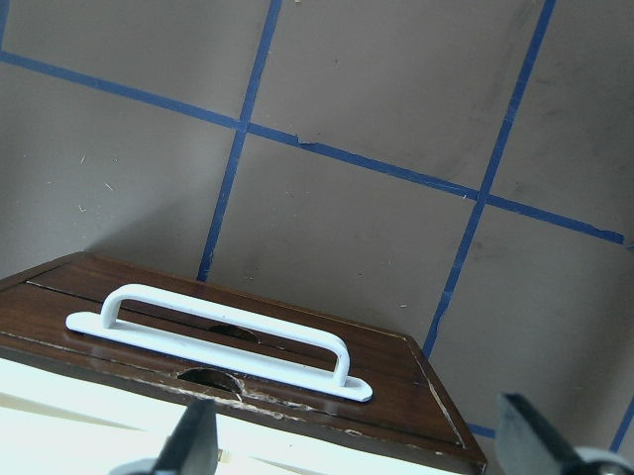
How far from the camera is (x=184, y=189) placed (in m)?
0.448

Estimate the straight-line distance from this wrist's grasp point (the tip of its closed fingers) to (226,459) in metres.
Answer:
0.103

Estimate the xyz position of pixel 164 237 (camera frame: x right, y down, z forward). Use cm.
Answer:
(-15.2, -0.2, 45.6)

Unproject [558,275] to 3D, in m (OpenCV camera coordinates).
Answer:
(0.243, 0.037, 0.466)

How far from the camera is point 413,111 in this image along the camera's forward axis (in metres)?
0.436

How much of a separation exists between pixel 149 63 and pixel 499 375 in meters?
0.468

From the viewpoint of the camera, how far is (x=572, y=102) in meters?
0.436

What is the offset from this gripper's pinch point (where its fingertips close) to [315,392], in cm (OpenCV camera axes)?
(-1.4, 4.3, 14.1)

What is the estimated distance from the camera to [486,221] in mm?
455

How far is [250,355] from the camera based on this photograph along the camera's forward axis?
313 mm

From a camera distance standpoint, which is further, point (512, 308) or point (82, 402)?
point (512, 308)

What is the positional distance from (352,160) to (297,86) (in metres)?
0.086

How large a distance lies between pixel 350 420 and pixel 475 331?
0.795 ft

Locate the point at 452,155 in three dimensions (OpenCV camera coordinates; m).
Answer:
(0.129, -0.080, 0.444)

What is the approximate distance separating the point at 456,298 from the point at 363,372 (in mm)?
162

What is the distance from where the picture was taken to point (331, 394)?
30.3cm

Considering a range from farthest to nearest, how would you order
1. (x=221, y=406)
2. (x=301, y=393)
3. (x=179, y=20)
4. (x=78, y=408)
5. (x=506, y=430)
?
(x=179, y=20) → (x=301, y=393) → (x=221, y=406) → (x=78, y=408) → (x=506, y=430)

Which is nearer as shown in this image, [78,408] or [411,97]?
[78,408]

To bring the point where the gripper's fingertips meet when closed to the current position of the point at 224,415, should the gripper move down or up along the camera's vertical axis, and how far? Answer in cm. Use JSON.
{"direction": "down", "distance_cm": 4.2}

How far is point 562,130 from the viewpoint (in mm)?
441

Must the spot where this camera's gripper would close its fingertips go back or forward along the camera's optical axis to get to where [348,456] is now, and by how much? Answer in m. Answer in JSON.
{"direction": "forward", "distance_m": 0.094}

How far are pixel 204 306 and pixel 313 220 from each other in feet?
0.590

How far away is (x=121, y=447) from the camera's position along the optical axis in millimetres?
215

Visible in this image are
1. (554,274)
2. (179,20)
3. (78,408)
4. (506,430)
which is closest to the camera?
(506,430)

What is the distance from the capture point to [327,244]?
458mm

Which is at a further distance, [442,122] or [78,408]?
[442,122]

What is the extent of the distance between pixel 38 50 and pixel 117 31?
7.7 centimetres
